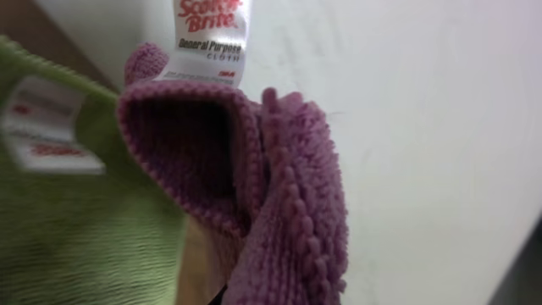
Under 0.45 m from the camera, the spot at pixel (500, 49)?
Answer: Yes.
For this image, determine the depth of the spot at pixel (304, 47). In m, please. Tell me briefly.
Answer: Close to 0.219 m.
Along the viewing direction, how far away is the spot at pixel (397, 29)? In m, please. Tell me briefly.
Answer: Estimated at 0.195 m.
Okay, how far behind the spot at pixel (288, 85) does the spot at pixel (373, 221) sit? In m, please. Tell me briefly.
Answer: About 0.158 m.
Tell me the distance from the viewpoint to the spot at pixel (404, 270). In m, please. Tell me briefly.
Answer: Estimated at 0.530 m.
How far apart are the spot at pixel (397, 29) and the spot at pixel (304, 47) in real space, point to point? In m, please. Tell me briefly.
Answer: Roughly 0.069 m in a straight line.
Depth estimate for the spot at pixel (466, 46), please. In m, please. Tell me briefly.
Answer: About 0.195 m.
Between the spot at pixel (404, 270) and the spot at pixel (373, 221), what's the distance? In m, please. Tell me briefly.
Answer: About 0.205 m.
